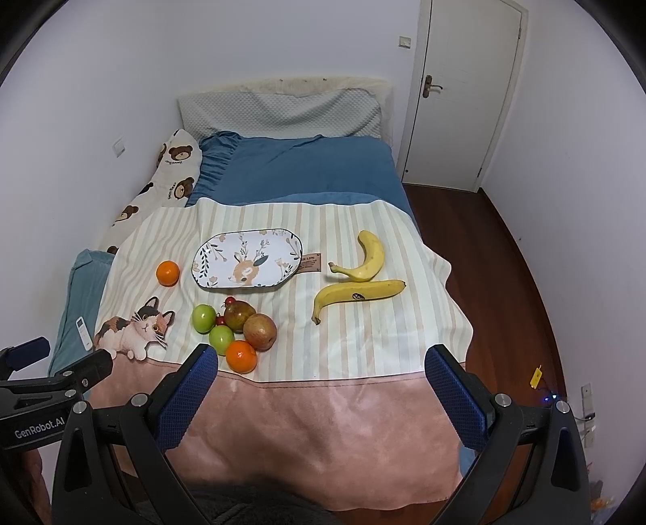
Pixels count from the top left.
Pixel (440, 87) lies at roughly 1236 mm from the camera.
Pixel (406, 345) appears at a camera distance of 401 mm.
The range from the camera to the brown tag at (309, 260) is 531 mm.
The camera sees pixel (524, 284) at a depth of 1381 mm.
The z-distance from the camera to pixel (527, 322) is 1205 mm.
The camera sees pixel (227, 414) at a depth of 370 mm.
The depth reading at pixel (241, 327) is 462 mm.
